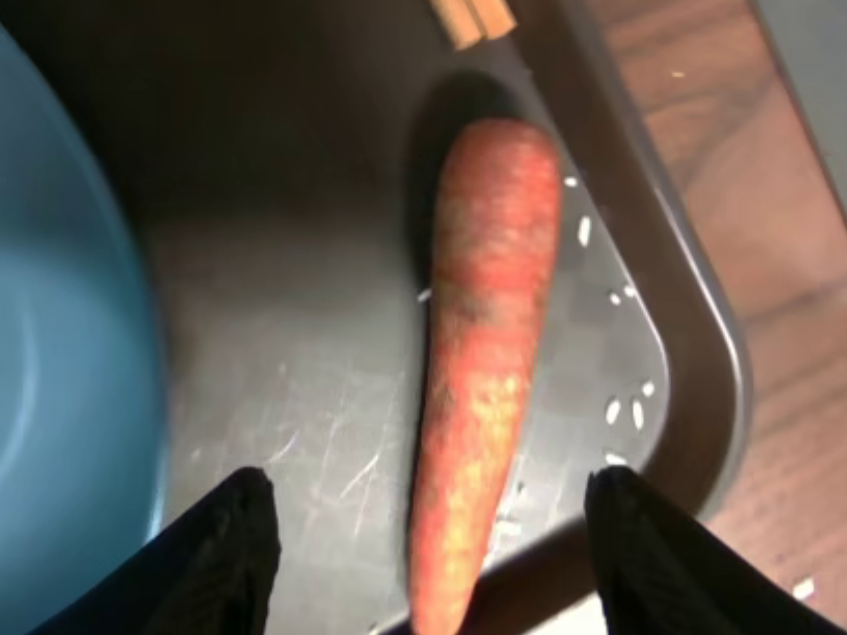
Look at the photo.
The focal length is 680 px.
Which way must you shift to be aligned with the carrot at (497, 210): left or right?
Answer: Right.
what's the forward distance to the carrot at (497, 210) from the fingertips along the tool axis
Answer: Approximately 5.9 centimeters.
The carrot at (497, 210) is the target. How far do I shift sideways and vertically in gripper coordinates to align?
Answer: Right 1.5 centimeters, up 2.1 centimeters.
